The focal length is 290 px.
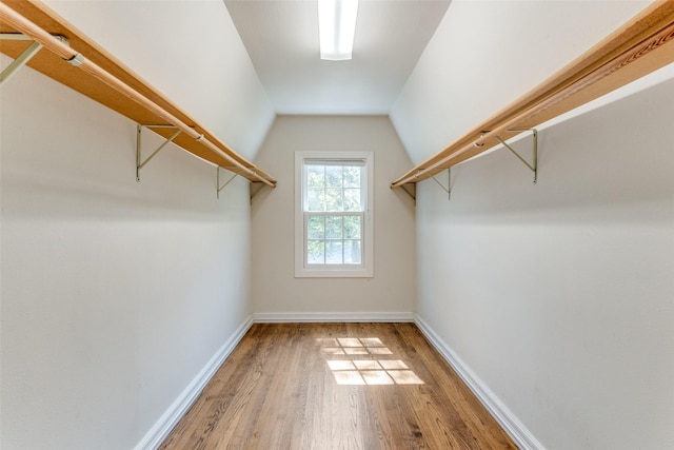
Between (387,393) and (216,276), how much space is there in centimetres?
155

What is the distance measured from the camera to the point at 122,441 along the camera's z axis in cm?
126

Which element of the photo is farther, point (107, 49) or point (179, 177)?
point (179, 177)

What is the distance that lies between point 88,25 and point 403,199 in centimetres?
302

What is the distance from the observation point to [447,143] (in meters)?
2.35

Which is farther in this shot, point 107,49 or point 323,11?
point 323,11

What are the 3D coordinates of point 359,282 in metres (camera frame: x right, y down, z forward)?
(0.27, 0.69, 3.49)

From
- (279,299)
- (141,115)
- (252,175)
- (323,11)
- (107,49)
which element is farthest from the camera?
(279,299)

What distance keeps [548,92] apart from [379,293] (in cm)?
275

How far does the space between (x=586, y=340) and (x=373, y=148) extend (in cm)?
275

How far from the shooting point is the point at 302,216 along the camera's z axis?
3.50 meters

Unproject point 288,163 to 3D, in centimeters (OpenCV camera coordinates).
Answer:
(-57, -72, 346)

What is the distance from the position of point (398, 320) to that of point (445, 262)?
3.86 ft

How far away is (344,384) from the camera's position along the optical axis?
2.11 meters

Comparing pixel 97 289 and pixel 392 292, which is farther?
pixel 392 292

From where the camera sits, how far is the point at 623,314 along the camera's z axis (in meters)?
1.00

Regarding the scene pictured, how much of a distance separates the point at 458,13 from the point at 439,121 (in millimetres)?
805

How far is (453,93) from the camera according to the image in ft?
6.35

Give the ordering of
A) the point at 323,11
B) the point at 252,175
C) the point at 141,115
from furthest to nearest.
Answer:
the point at 252,175, the point at 323,11, the point at 141,115

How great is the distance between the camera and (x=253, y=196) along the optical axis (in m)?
3.44

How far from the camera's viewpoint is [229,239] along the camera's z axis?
8.86 ft

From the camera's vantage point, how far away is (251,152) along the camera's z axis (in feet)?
10.3

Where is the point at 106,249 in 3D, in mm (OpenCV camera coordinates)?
(-926, 97, 1186)
